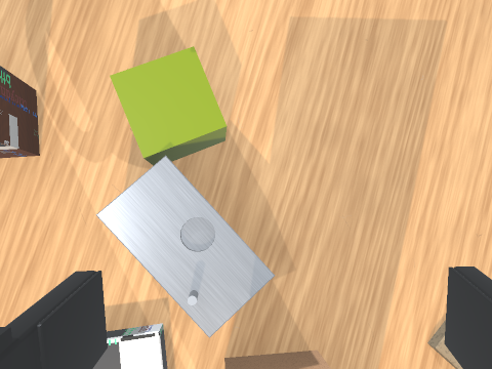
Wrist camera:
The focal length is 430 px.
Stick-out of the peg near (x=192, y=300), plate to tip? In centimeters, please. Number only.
1.6
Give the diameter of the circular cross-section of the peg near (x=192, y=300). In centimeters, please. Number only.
0.5
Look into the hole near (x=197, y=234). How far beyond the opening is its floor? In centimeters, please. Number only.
0.4
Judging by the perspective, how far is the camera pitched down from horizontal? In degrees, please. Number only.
84
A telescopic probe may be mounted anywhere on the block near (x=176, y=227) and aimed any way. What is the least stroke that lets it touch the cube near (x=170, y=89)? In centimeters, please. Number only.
0.5
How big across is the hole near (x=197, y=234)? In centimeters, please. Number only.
1.9
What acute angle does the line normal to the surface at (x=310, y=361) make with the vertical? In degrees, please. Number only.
90
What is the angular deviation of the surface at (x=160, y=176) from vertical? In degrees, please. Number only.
90
